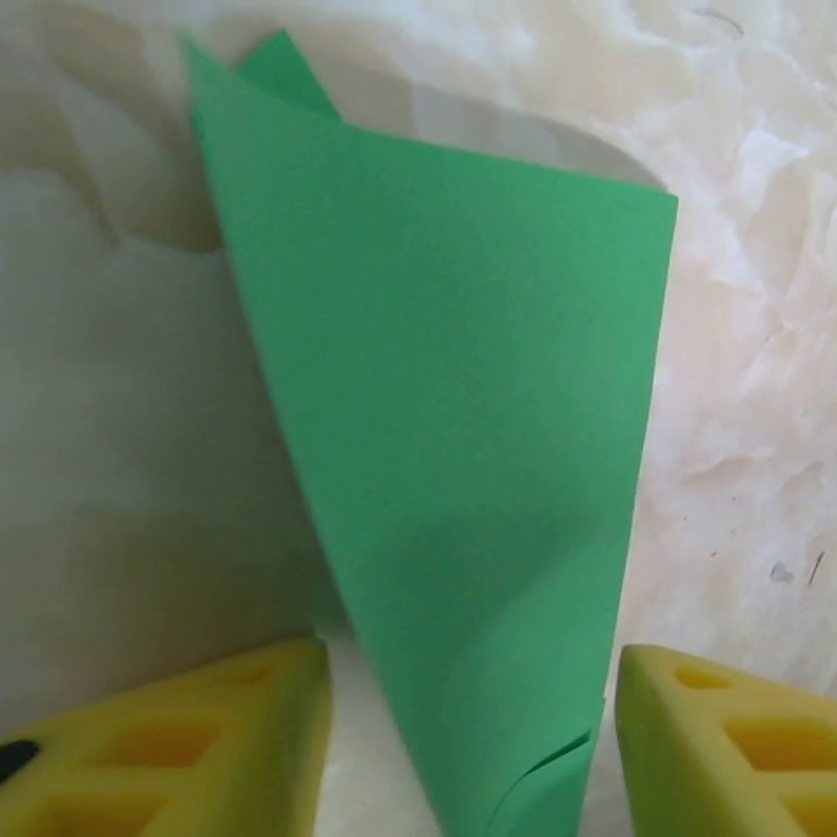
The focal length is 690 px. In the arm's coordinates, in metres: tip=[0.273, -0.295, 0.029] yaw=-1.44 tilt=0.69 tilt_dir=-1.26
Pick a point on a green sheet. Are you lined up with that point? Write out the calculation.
Green sheet: at (452, 306)
Where the gripper would land if lowered straight down: (445, 649)
Error right in the picture ≈ 0.001 m
Error up in the picture ≈ 0.049 m
Picture right, in the arm's axes = (cos(yaw), sin(yaw)) = (cos(-1.44), sin(-1.44)) = (0.130, -0.991)
Picture up, in the arm's axes = (-sin(yaw), cos(yaw)) = (0.991, 0.130)
Move = error right × picture right + error up × picture up = 0.001 × (0.130, -0.991) + 0.049 × (0.991, 0.130) = (0.049, 0.005) m
New position = tip + move = (0.273, -0.295) + (0.049, 0.005) = (0.322, -0.290) m
Length of the move = √(0.049² + 0.005²) = 0.049 m
Lined up (within 0.02 m)? 0.049 ≥ 0.02, so no
